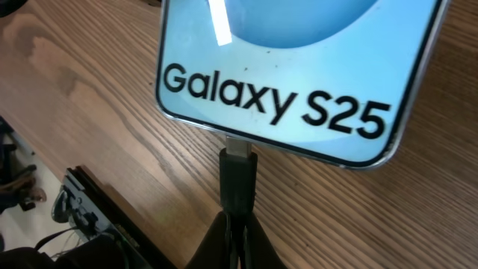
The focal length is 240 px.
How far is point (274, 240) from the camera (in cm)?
24.9
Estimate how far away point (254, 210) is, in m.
0.26
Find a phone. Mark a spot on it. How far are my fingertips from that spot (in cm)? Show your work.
Where the fingertips would meet: at (236, 222), depth ~ 9.5 cm
Phone: at (289, 74), depth ~ 6.2 cm
Ahead = object depth - fingertip depth = 6.2 - 9.5 = -3.3 cm
Right of the fingertips ~ 1.4 cm
Down from the fingertips ~ -5.0 cm
Total distance = sqrt(ahead**2 + right**2 + down**2) = sqrt((-3.3)**2 + 1.4**2 + (-5.0)**2) = 6.2 cm
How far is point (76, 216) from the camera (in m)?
0.34
